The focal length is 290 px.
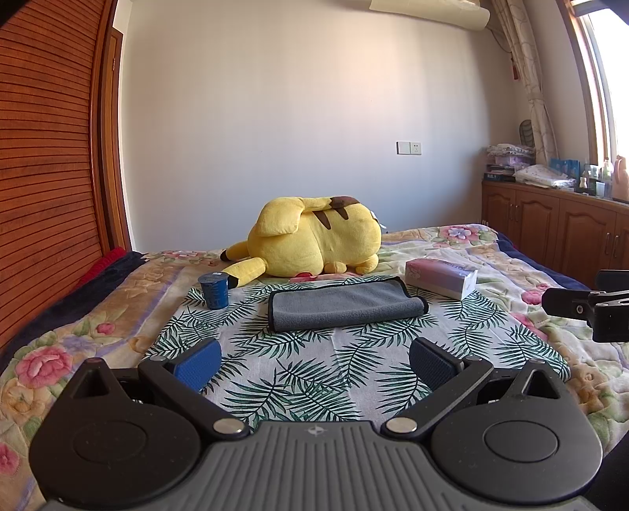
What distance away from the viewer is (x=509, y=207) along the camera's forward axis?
4.921 feet

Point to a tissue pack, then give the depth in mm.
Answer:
[442,277], 581 mm

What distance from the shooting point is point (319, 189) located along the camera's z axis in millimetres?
1734

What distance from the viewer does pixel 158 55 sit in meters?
1.315

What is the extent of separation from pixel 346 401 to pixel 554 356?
0.345m

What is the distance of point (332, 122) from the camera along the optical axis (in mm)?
1601

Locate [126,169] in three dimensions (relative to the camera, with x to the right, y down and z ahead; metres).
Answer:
(-1.276, -0.688, 1.559)

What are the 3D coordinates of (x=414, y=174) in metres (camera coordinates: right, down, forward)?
(0.624, -0.626, 1.734)

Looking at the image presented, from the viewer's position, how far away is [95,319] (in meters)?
0.491

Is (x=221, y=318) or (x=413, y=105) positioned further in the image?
(x=413, y=105)

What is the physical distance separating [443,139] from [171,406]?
203.1 centimetres

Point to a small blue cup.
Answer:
(213, 290)

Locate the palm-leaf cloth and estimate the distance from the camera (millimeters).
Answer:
(307, 377), 373 millimeters

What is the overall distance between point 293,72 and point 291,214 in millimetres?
1281

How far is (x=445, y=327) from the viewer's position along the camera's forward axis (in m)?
0.471

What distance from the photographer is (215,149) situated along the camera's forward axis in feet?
5.239

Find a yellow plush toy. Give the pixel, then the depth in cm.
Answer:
(315, 242), 78.7 cm

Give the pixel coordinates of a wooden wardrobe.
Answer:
(47,157)

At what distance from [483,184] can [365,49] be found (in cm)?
121.1

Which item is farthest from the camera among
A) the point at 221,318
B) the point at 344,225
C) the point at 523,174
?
the point at 523,174

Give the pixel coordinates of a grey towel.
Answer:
(346, 305)

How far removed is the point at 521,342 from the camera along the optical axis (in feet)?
1.284

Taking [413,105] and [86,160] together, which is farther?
[413,105]
